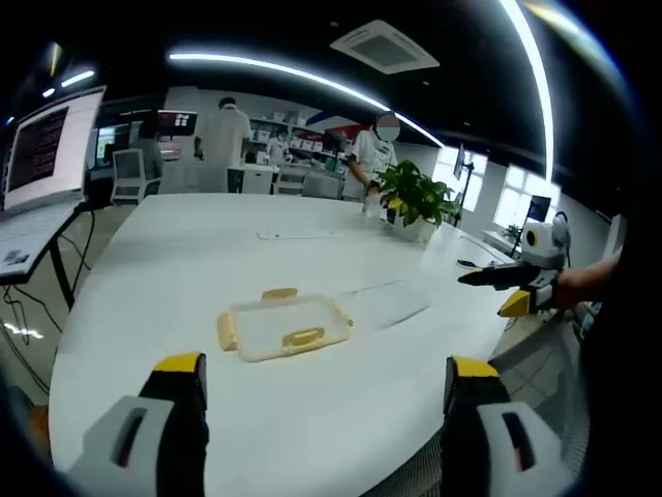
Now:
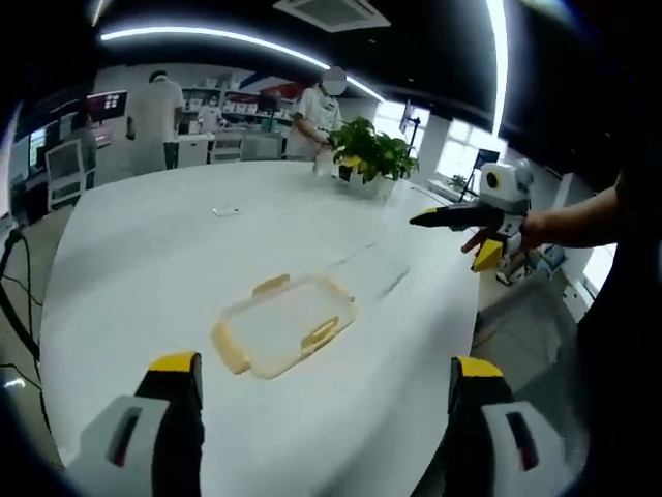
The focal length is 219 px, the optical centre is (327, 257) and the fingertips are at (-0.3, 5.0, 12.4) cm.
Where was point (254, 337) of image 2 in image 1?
[251, 330]
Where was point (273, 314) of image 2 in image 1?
[274, 318]
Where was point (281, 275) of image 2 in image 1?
[289, 288]
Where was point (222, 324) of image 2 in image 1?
[228, 315]
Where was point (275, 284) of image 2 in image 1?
[282, 295]
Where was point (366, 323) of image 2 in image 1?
[356, 344]
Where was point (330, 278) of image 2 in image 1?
[334, 302]
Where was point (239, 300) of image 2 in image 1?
[248, 301]
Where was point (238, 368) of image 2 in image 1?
[226, 345]
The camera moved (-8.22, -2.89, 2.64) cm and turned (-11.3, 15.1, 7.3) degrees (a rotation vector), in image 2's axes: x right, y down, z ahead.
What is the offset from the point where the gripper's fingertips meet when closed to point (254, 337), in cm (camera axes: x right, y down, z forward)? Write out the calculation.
Same point in image 1: (251, 330)
Lens distortion: small
With the camera's turn undone = (251, 330) rotated by (11.3, -15.1, -7.3) degrees = (193, 304)
Shift in x = 193 - 254 = -61 px
Pixels from centre = 193 - 327 = -134 px
Depth = (focal length * move right - pixels from centre * move ahead) / shift = (219 * (-8.22) - (-134) * 2.64) / (-61) = (-1800.18 - (-353.76)) / (-61) = -1446.42 / (-61) = 23.7 cm
Right of the camera ≈ -8.7 cm
Down from the camera ≈ 9.5 cm
Offset = (right, down, depth) - fingertips = (-8.7, 9.5, 23.7) - (-0.3, 5.0, 12.4) = (-8.4, 4.5, 11.3) cm
Between the fingers? no
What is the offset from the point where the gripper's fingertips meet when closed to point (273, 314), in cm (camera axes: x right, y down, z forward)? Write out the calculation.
Same point in image 1: (274, 318)
Lens distortion: small
With the camera's turn undone = (274, 318) rotated by (11.3, -15.1, -7.3) degrees = (217, 287)
Shift in x = 217 - 273 = -56 px
Pixels from centre = 217 - 327 = -110 px
Depth = (focal length * move right - pixels from centre * move ahead) / shift = (219 * (-8.22) - (-110) * 2.64) / (-56) = (-1800.18 - (-290.4)) / (-56) = -1509.78 / (-56) = 27.0 cm
Right of the camera ≈ -7.0 cm
Down from the camera ≈ 7.3 cm
Offset = (right, down, depth) - fingertips = (-7.0, 7.3, 27.0) - (-0.3, 5.0, 12.4) = (-6.7, 2.3, 14.6) cm
Between the fingers? no
